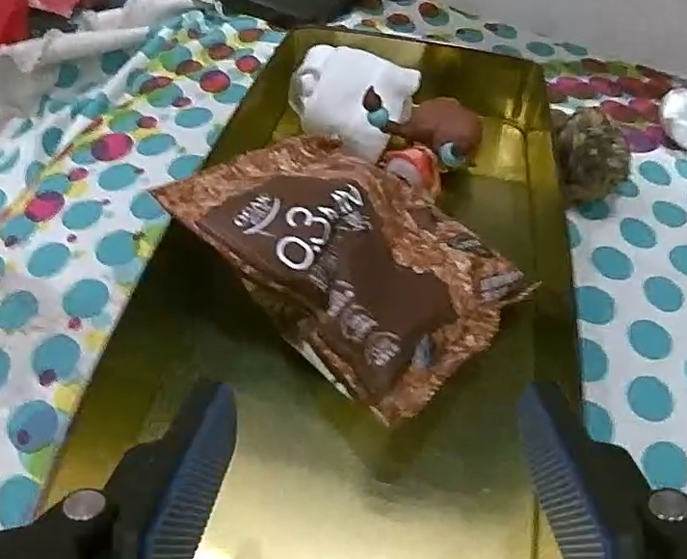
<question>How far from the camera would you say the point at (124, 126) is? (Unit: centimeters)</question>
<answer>34.6 centimeters</answer>
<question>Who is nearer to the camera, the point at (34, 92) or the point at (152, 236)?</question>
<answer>The point at (152, 236)</answer>
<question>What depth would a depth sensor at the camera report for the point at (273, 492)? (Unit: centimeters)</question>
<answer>20.6 centimeters</answer>
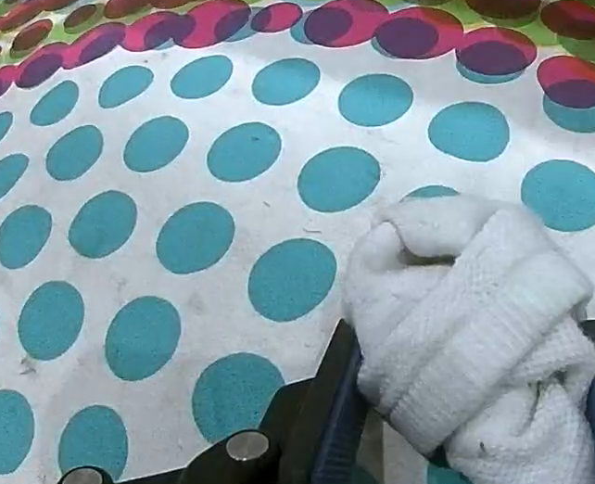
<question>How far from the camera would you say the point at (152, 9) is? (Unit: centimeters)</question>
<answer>24.2 centimeters</answer>
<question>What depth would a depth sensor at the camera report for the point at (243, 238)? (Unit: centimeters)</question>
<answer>15.6 centimeters</answer>
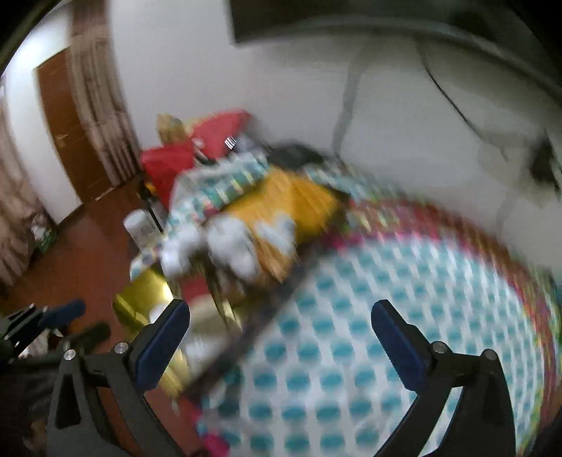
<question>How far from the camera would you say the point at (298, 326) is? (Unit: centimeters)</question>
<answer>22.4 centimeters</answer>
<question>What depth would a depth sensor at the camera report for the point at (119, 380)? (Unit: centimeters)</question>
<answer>4.4 centimeters</answer>
